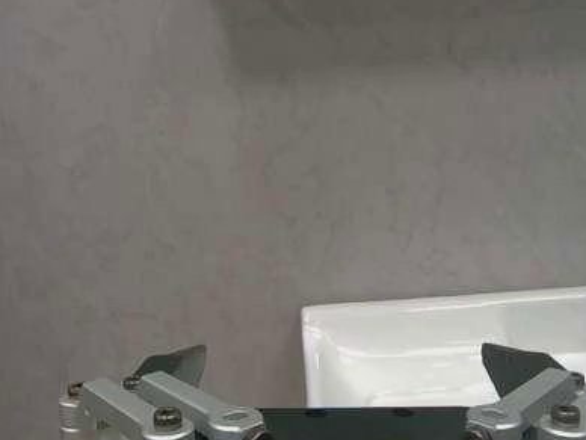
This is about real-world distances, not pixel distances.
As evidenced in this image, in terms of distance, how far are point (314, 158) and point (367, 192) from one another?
66 millimetres

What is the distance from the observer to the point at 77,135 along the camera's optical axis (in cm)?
60.2

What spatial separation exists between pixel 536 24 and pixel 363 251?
0.939 feet

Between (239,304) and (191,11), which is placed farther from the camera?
(239,304)

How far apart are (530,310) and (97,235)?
0.463 metres

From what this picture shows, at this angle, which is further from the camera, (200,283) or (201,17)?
(200,283)

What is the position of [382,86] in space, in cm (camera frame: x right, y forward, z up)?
(9.0, 59.0, 13.3)

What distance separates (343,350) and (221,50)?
0.323 m

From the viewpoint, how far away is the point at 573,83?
591 millimetres

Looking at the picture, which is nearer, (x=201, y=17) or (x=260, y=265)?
(x=201, y=17)

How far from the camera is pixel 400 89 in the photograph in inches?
23.28

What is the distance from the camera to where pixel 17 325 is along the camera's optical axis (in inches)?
25.57

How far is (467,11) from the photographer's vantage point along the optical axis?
57.4 cm

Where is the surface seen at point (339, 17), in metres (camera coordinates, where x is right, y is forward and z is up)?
(0.045, 0.575, 0.196)

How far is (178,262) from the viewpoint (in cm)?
63.4

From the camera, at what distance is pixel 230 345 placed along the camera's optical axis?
65.7cm

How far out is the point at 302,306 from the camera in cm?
64.6

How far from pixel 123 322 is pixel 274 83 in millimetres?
302

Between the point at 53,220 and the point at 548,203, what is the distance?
519 mm

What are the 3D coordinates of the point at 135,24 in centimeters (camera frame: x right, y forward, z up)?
(-15.2, 57.7, 18.8)

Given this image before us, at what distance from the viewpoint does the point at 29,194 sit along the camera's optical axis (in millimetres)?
616
